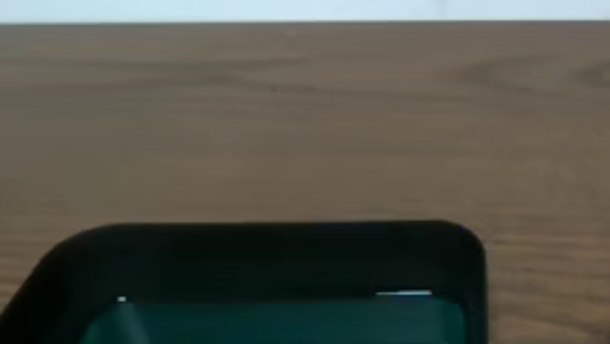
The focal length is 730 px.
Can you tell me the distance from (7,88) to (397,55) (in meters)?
0.288

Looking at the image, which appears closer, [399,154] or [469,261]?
[469,261]

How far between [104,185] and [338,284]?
18.2 cm

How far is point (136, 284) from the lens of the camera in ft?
1.178

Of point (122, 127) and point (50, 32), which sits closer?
point (122, 127)

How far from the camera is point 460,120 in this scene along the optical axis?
0.463 m

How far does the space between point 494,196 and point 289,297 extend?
126mm

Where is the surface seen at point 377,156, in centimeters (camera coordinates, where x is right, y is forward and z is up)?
(4.5, 44.3, 0.9)

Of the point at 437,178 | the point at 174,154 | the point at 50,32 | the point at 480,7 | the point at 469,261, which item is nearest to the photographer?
the point at 469,261

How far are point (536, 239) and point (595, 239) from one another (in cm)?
3.0

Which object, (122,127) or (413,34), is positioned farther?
(413,34)

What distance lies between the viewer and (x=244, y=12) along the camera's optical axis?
2.091 ft

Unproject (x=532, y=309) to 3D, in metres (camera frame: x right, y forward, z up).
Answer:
(0.103, 0.321, -0.063)

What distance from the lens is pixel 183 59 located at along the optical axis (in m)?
0.596

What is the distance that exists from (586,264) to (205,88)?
1.023ft

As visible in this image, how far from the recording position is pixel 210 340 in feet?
1.107

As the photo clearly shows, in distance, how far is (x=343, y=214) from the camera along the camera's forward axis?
0.402 meters

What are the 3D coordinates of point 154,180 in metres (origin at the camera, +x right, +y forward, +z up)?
(-0.085, 0.458, -0.005)

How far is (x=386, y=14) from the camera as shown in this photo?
23.78 inches

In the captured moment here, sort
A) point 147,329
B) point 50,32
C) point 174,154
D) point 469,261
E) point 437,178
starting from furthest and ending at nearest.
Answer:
1. point 50,32
2. point 174,154
3. point 437,178
4. point 147,329
5. point 469,261

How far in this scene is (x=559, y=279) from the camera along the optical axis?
1.091ft

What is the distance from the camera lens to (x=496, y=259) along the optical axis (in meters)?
0.352

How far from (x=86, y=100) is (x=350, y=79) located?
0.187 m
